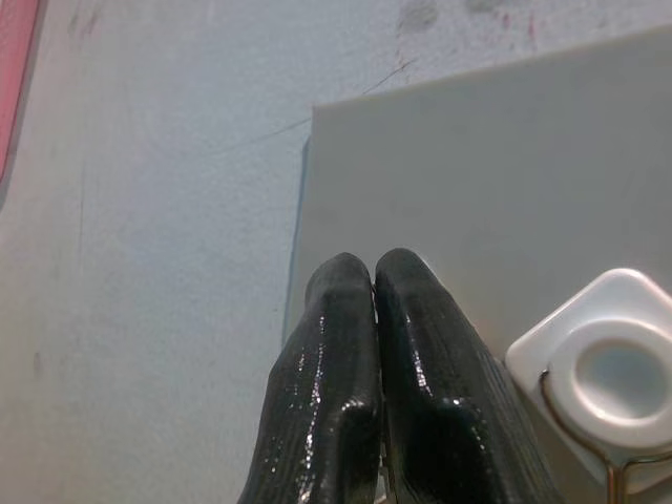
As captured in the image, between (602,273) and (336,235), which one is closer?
(602,273)

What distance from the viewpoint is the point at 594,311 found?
0.332 feet

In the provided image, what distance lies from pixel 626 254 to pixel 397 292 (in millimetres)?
62

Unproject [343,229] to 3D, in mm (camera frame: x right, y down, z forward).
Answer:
(3, -7, 159)

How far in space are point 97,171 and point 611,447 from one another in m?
0.32

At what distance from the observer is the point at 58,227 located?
32.0 centimetres

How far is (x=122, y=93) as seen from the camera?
0.30m

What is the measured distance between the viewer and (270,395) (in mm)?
63

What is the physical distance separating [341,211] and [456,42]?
0.240ft

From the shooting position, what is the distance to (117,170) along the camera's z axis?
11.13 inches

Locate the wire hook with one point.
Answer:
[614,483]

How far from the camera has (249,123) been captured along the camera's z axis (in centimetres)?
21.4

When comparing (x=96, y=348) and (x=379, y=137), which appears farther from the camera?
(x=96, y=348)

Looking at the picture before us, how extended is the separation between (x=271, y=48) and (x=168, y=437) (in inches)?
7.78

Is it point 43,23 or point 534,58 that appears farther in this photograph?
point 43,23

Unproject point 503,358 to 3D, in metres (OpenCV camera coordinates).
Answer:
(0.044, 0.029, 0.112)

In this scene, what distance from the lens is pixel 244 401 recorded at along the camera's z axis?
0.18m

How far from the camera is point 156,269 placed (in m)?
0.23
